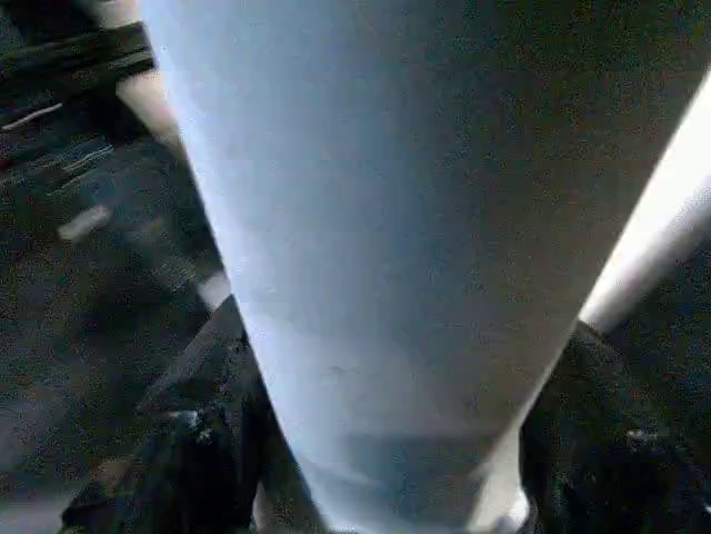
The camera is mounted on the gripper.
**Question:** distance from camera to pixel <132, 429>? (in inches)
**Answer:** Approx. 2.5 in.

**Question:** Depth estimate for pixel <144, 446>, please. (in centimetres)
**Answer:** Approx. 6.1 cm.

